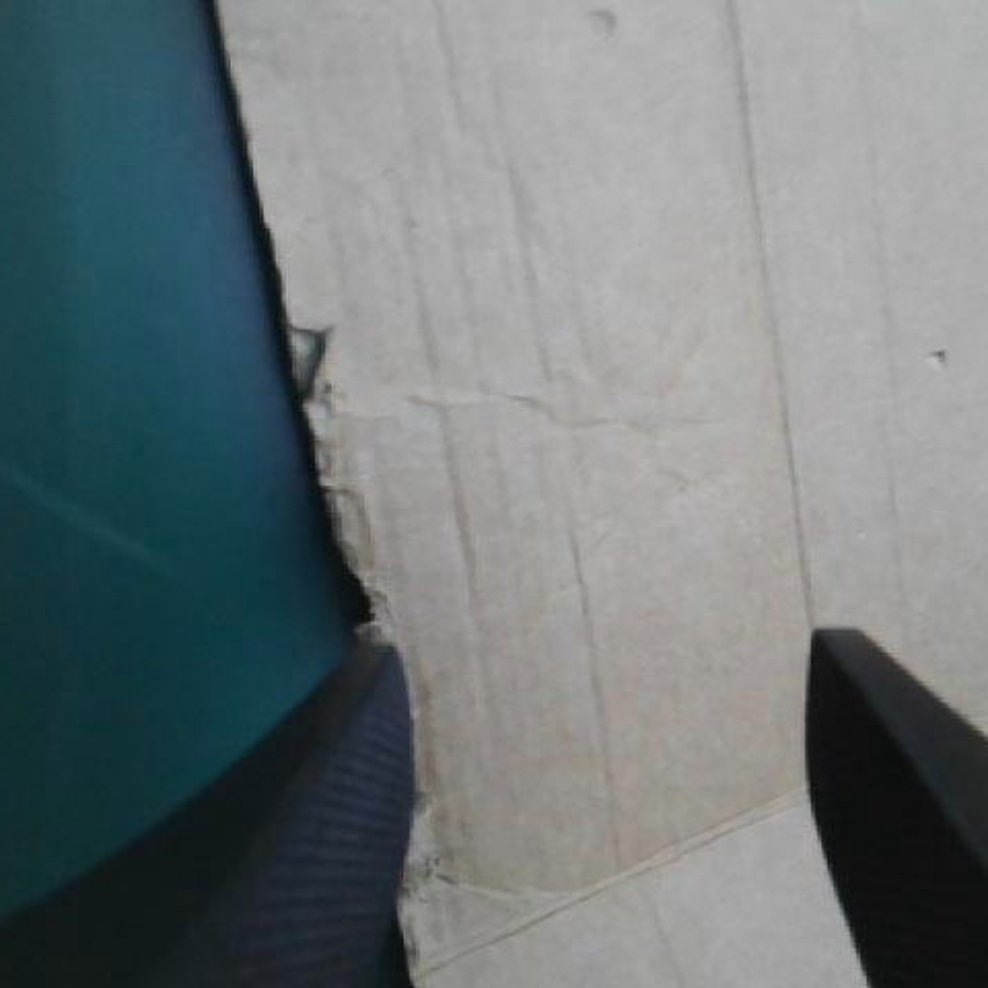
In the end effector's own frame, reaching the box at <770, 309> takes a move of 37 mm right, 22 mm up and 112 mm forward.
